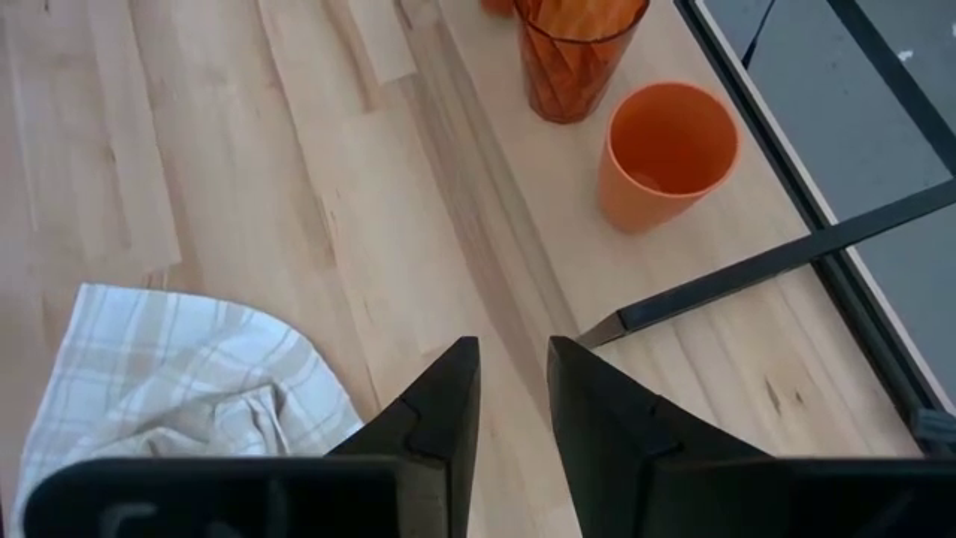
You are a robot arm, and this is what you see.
1. Which way should I jog the tool to line it up with the smaller orange cup seen at <668, 159>, left or right?
Right
2. Looking at the wrist camera feed, what's the up/down separation between the smaller orange cup seen at <668, 159> and the gripper's pointing line?
0.009 m up
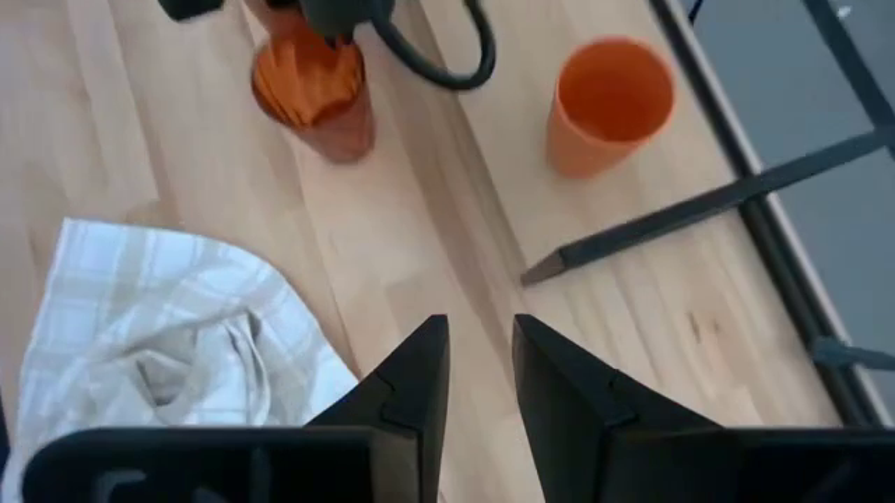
3. Which way should I jog the tool to line it up with the smaller orange cup seen at <613, 95>, left or right?
Right
4. Looking at the wrist camera feed, what's the up/down separation between the smaller orange cup seen at <613, 95> and the gripper's pointing line?
0.048 m up
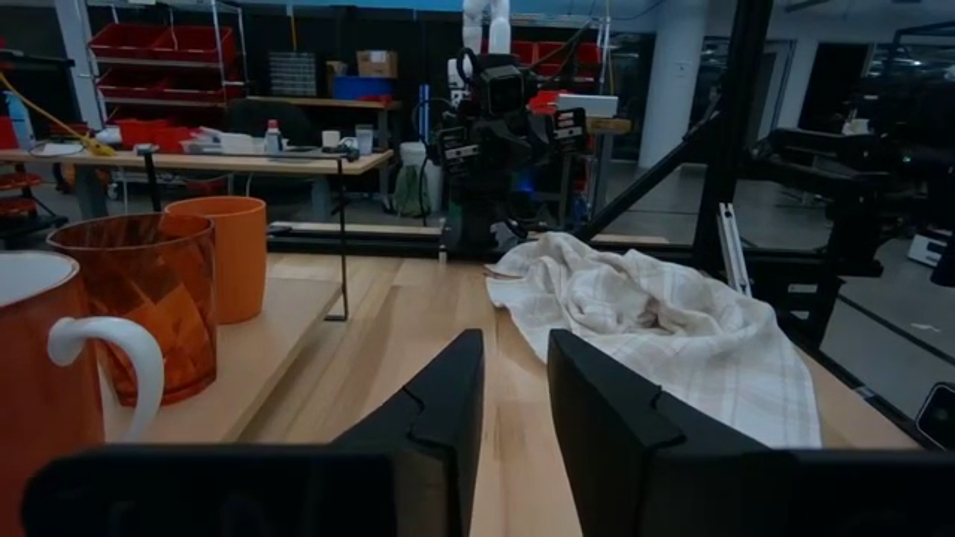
5. Which way should I jog the tool to line it up with the cup seen at <233, 288>, left or right?
Left
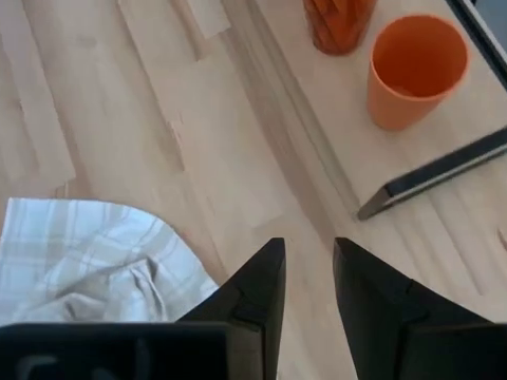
6. Which way should I jog the tool to line it up with the smaller orange cup, left or right?
Right
